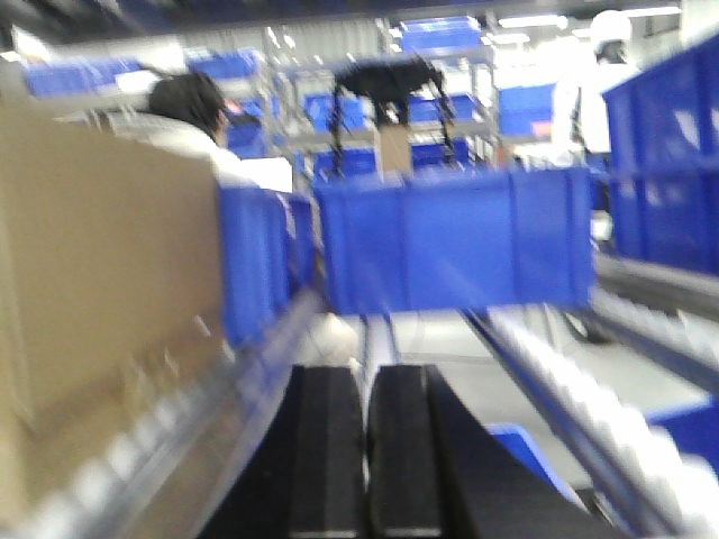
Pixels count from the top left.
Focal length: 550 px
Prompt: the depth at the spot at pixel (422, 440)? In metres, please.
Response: It's 0.090 metres away.

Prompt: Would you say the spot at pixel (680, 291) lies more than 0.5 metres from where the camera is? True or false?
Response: true

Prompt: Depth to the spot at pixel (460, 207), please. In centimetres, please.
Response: The spot at pixel (460, 207) sits about 69.1 centimetres away.

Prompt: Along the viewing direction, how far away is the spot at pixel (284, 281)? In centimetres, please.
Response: It's about 70.6 centimetres away.

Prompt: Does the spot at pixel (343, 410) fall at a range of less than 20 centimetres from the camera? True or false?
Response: true

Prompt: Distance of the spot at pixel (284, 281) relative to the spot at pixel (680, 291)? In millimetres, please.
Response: That's roughly 495 millimetres.

